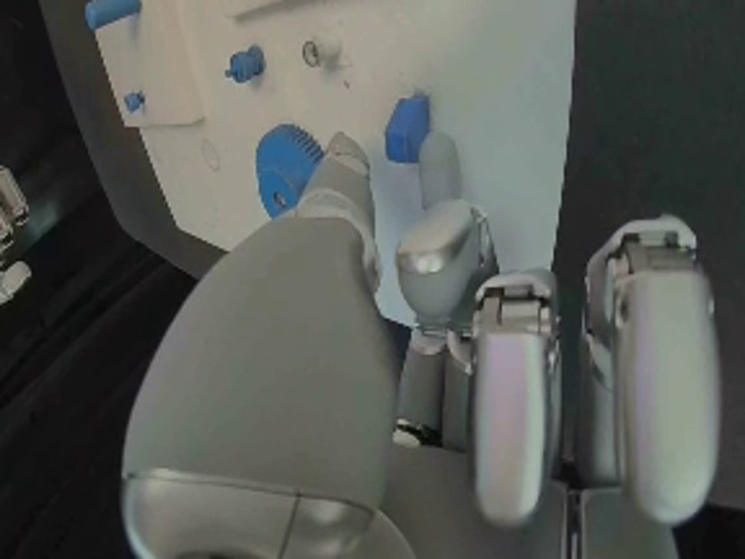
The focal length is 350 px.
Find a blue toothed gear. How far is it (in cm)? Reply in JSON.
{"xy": [285, 159], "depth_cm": 19.3}
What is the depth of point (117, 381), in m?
0.627
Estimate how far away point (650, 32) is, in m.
0.087
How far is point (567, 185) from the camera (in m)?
0.128
